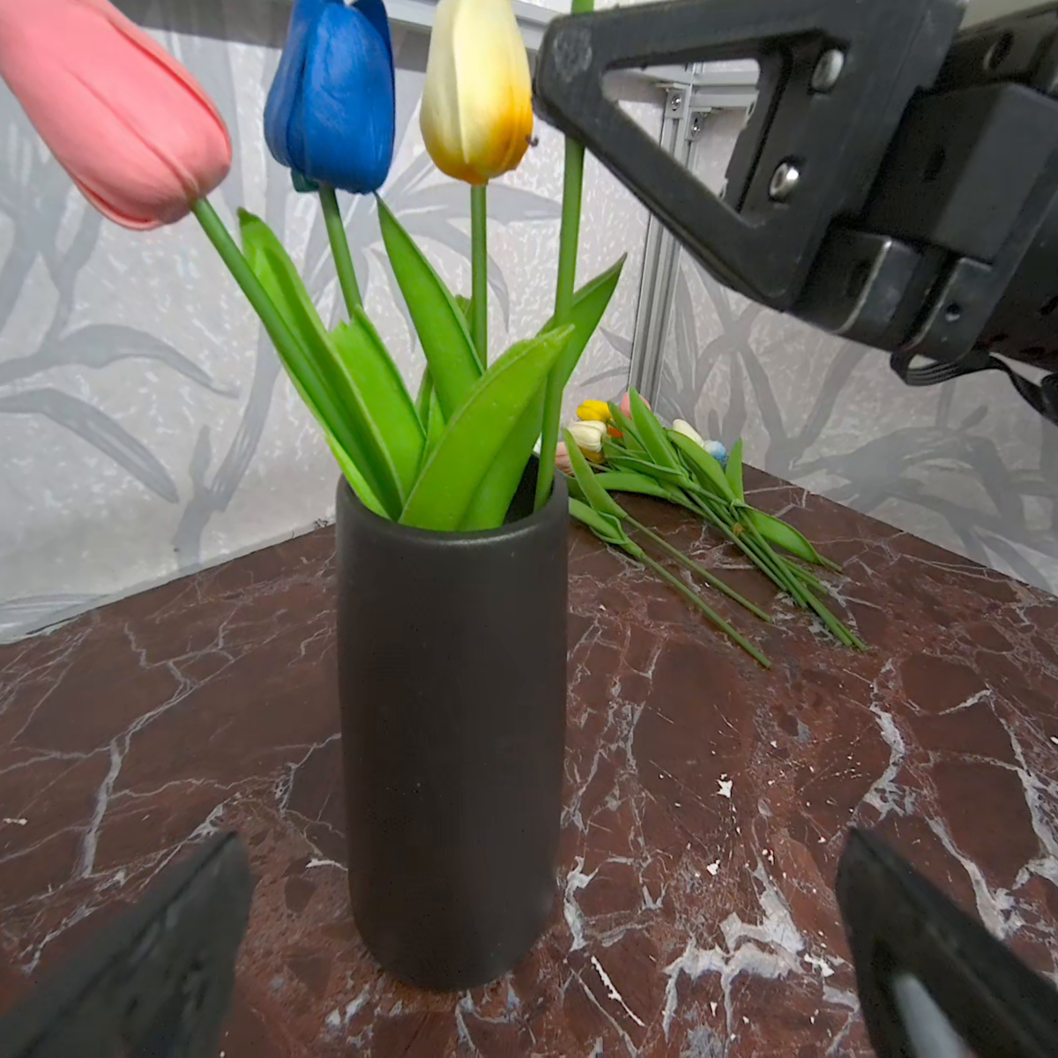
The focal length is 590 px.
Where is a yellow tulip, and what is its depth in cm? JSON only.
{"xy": [478, 93], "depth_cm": 16.2}
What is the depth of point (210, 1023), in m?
0.083
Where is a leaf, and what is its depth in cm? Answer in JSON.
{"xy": [478, 428], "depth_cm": 16.2}
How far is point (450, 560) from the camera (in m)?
0.163
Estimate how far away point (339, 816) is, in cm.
32.3
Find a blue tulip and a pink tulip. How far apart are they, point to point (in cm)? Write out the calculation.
Blue tulip: at (331, 93), depth ≈ 14.8 cm
Pink tulip: at (125, 119), depth ≈ 12.6 cm
Gap across the image ≈ 4.1 cm
Depth gap = 14.8 - 12.6 = 2.2 cm
Total distance = √(gap across the image² + depth gap²) = √(4.1² + 2.2²) = 4.7 cm
